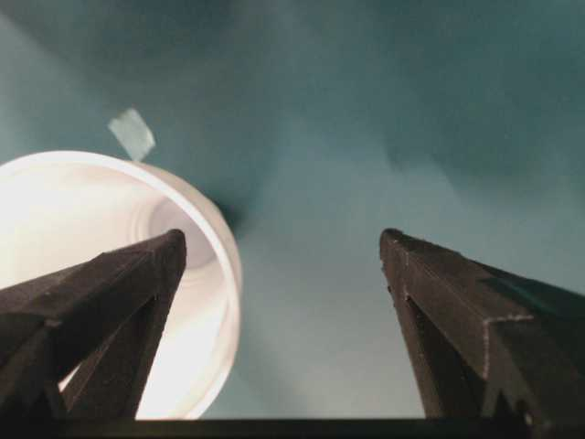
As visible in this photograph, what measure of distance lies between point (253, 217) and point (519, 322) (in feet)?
0.483

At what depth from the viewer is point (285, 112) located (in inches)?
7.74

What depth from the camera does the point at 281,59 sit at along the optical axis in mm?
192

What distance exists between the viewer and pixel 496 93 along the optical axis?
7.34 inches

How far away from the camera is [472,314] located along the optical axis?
75mm

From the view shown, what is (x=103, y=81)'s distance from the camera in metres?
0.202

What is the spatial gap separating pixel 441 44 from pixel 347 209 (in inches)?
2.48

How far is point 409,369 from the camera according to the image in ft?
0.706

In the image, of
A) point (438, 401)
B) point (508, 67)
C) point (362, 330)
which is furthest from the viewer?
point (362, 330)

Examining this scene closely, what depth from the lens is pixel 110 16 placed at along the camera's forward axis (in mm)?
196

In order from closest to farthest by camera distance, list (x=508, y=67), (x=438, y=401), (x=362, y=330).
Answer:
(x=438, y=401), (x=508, y=67), (x=362, y=330)

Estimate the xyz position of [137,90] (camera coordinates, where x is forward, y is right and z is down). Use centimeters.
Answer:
(20.1, -5.9, -5.5)

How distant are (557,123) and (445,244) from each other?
0.054 meters

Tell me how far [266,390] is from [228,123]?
0.104 m

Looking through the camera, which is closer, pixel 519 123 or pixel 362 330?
pixel 519 123

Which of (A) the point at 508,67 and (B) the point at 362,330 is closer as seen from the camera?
(A) the point at 508,67

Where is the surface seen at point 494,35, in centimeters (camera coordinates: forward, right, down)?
(18.2, 6.1, -6.8)

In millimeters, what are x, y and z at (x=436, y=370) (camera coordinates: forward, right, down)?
(102, 24, 22)

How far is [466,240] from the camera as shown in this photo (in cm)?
19.9

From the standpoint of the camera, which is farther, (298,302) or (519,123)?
(298,302)

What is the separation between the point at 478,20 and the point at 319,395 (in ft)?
0.479

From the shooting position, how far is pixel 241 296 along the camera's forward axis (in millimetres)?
216

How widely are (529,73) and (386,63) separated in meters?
0.046
